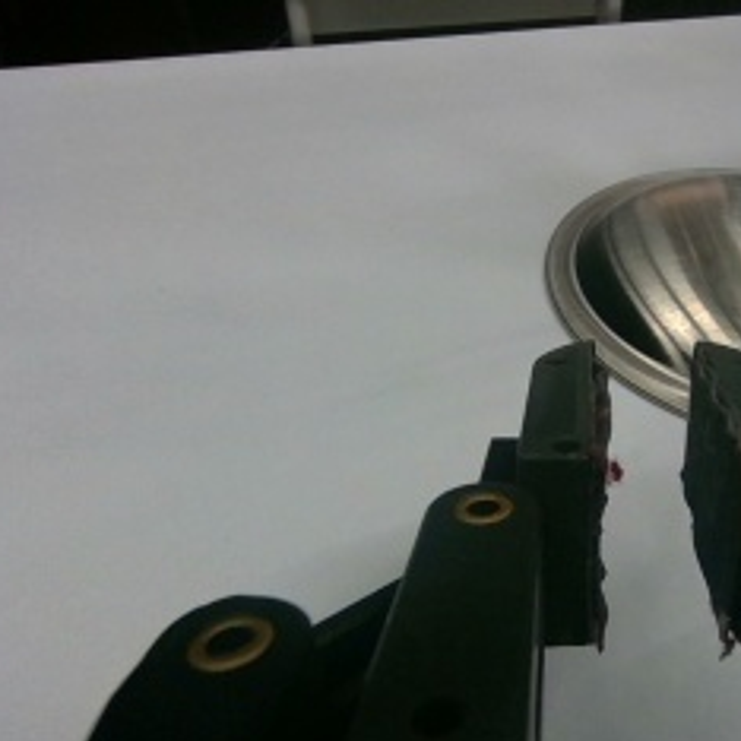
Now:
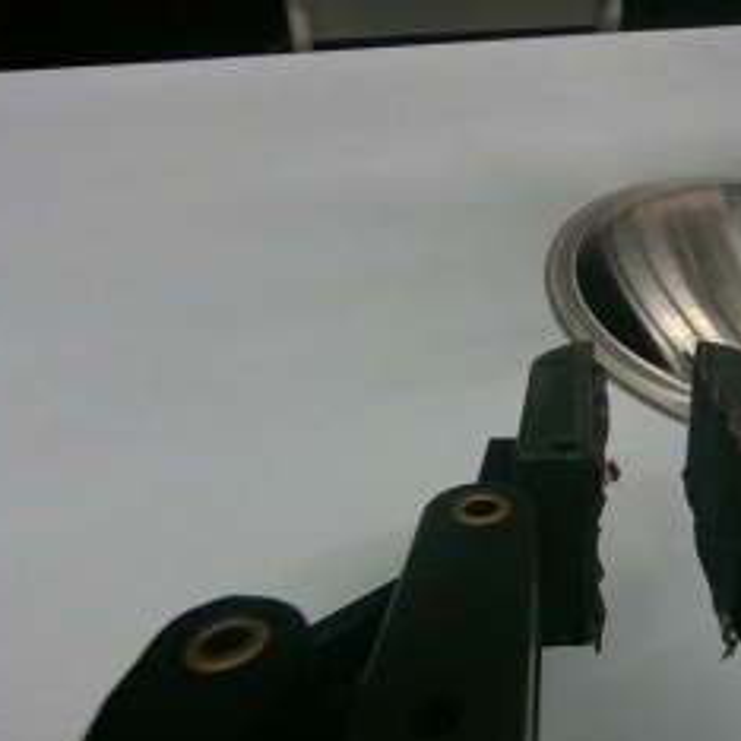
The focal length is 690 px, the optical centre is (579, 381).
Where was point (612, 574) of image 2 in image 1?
[615, 574]
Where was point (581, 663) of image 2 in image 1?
[583, 662]
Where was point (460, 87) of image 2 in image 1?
[459, 80]
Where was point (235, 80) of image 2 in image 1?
[233, 76]
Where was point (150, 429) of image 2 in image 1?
[150, 429]
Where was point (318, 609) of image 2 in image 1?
[321, 609]
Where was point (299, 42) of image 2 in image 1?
[298, 36]
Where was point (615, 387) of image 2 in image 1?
[617, 384]
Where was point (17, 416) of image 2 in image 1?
[16, 417]
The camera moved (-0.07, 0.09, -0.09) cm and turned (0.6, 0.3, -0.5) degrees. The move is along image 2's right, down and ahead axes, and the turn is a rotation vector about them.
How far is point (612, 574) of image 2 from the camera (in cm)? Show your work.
In image 1: (615, 574)
Lens distortion: small
Without the rotation = (615, 574) rotated by (-0.6, -0.3, 0.5) degrees = (610, 582)
Parallax in y = 582 - 574 = 8 px, too small to triangulate
Depth ~ 14.2 cm
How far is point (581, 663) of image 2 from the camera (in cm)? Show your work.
In image 1: (583, 662)
Lens distortion: small
Without the rotation = (583, 662) rotated by (-0.6, -0.3, 0.5) degrees = (577, 670)
Parallax in y = 670 - 663 = 7 px, too small to triangulate
Depth ~ 12.7 cm
